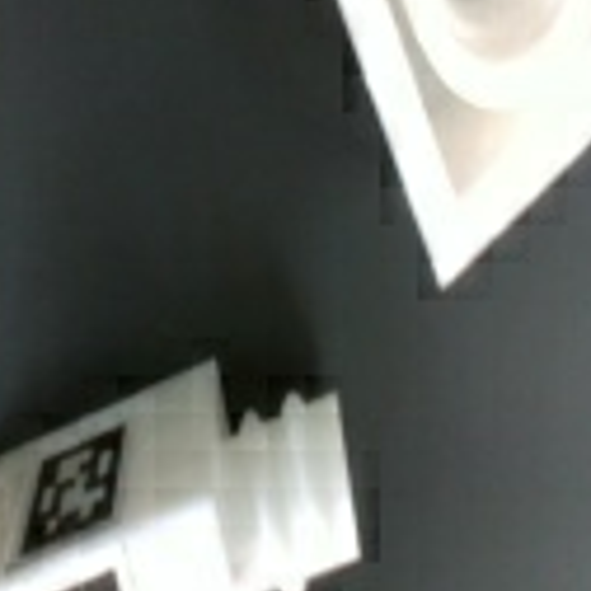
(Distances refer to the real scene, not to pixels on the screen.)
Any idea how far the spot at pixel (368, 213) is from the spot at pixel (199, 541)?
2.1 inches

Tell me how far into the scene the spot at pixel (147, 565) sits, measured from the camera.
5.7 inches

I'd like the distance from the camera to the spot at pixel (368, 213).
6.4 inches

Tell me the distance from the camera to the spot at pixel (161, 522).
5.6 inches

